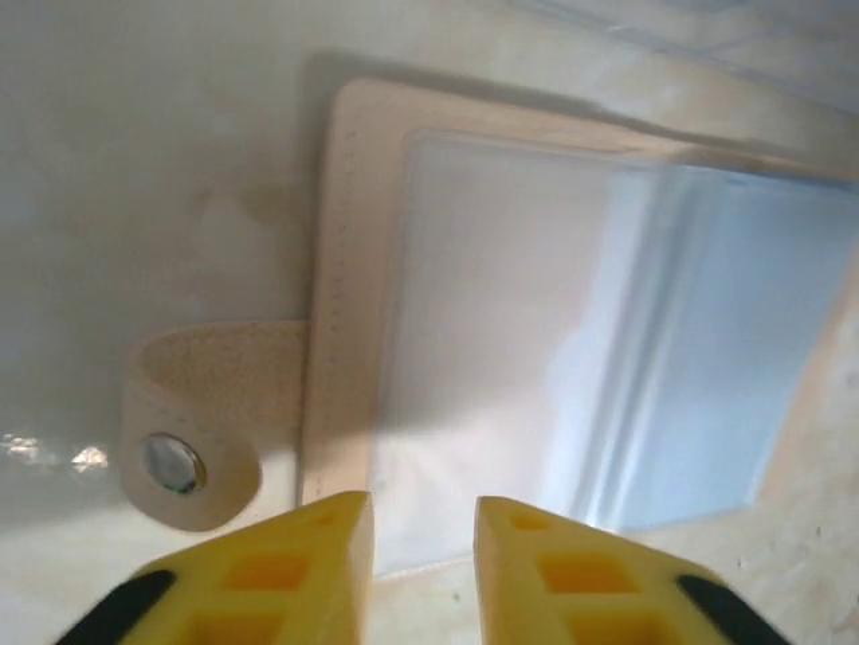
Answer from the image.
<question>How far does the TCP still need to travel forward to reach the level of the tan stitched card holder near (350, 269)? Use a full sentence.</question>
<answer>Moving straight along its axis, the tool tip reaches the level of the tan stitched card holder near (350, 269) after 1.9 centimetres.</answer>
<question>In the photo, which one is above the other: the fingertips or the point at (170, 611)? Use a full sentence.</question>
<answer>The fingertips appear above the point at (170, 611) in the photo.</answer>
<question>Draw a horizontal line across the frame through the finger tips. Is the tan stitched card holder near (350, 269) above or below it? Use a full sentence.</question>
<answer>The tan stitched card holder near (350, 269) appears above the finger tips in the frame.</answer>
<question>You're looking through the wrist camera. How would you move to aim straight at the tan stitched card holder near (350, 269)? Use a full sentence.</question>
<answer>The alignment correction needed for the tan stitched card holder near (350, 269) in the gripper frame is 1.3 centimetres left and 4.0 centimetres up.</answer>
